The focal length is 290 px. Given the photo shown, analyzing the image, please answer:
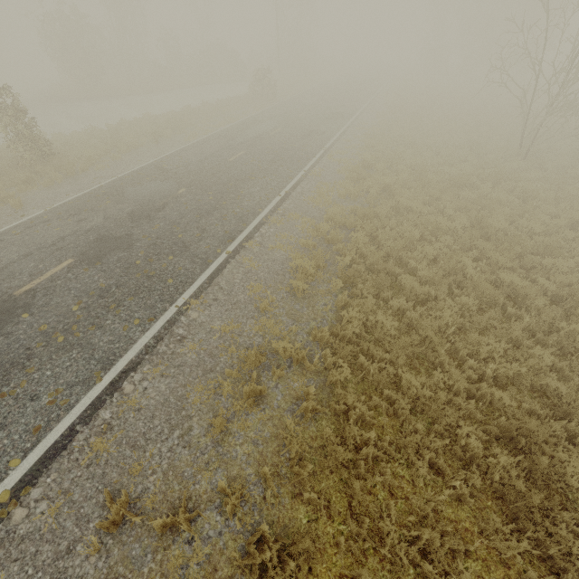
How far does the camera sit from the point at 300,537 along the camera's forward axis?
3.84 metres

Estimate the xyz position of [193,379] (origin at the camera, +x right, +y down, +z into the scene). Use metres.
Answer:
(-1.87, 1.75, 5.63)

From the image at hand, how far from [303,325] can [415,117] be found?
2226cm

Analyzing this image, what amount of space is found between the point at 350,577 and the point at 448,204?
11.7m

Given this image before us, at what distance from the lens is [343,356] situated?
6008mm

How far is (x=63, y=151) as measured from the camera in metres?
14.5

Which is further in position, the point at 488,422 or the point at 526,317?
the point at 526,317

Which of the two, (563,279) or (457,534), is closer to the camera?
(457,534)

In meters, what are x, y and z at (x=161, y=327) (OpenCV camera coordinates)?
(-2.83, 0.85, 6.40)

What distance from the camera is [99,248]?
836 centimetres

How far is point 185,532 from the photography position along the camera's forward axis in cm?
394

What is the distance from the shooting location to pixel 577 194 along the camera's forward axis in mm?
12180

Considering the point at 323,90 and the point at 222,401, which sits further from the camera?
the point at 323,90

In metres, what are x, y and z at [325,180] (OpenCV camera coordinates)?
(1.62, -4.93, 13.09)

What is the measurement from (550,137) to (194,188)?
16925 mm

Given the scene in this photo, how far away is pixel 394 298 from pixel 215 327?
4654 millimetres

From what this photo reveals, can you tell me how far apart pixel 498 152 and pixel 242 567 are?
20182mm

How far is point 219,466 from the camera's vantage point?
4.53m

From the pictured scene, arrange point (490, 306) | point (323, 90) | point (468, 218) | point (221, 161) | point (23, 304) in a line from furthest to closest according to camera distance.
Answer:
point (323, 90), point (221, 161), point (468, 218), point (490, 306), point (23, 304)

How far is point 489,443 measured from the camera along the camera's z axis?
5023 millimetres

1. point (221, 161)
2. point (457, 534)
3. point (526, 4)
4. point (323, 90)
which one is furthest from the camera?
point (526, 4)
